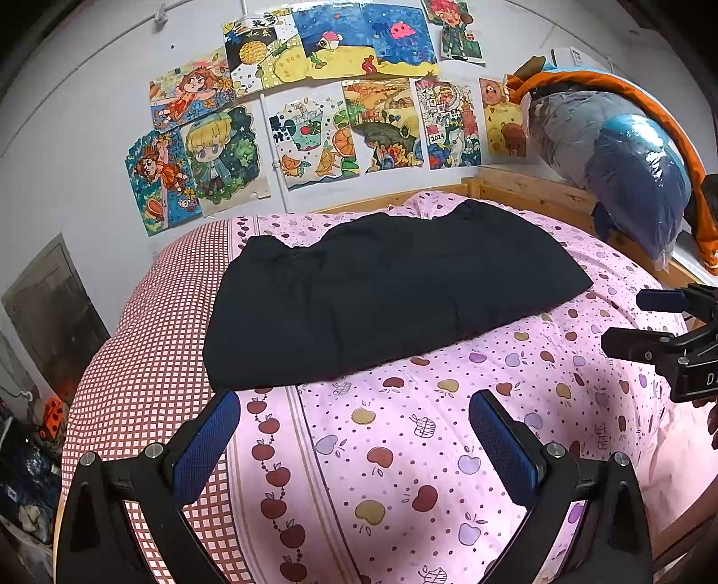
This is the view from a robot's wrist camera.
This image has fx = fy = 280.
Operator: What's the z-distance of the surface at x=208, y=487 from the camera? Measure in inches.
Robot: It's roughly 6.6 inches from the lens.
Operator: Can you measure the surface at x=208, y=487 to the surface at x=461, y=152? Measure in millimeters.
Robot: approx 1227 millimeters
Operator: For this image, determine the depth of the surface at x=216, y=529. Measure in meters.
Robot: Looks like 0.139 meters.
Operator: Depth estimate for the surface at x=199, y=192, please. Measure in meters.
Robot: I'd estimate 0.794 meters.
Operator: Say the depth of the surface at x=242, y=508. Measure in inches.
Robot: 6.2 inches.
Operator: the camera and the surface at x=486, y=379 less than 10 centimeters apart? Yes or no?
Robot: No
